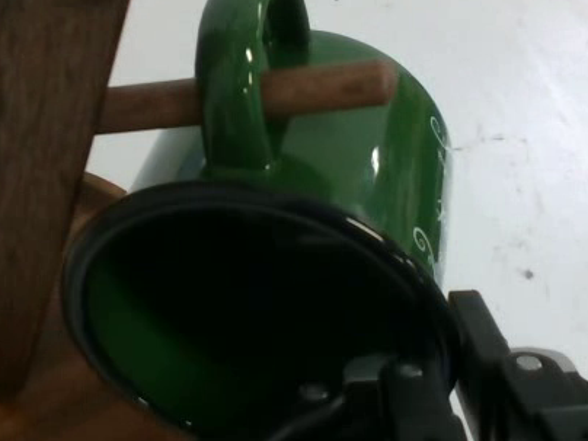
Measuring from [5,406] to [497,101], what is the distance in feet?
0.954

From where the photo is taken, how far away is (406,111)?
201 mm

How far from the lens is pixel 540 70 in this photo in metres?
0.480

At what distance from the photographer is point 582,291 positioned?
0.402 m

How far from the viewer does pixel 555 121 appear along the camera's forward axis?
0.461 m

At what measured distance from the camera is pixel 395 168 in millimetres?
184

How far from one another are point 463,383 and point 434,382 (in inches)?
1.26

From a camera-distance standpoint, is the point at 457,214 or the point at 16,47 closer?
the point at 16,47

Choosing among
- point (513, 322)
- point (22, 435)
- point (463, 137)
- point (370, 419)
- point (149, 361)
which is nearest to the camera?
point (370, 419)

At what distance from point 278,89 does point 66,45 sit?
44 millimetres

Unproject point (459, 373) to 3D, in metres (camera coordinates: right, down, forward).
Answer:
(0.033, 0.031, 0.177)

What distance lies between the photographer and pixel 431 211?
0.629ft

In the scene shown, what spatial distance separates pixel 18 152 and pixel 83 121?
17 mm

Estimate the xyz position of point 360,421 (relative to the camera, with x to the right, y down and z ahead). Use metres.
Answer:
(0.011, 0.034, 0.149)

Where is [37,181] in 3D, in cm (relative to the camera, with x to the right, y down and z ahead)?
(-5.3, -0.8, 18.4)

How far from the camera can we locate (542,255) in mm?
405

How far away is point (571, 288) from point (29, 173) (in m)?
0.285

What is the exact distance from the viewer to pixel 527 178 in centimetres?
42.9

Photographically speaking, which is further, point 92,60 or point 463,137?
point 463,137

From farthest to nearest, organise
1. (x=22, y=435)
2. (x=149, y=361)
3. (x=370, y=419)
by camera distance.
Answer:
(x=22, y=435) > (x=149, y=361) > (x=370, y=419)

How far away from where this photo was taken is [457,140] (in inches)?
16.75

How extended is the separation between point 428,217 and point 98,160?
19.1 cm
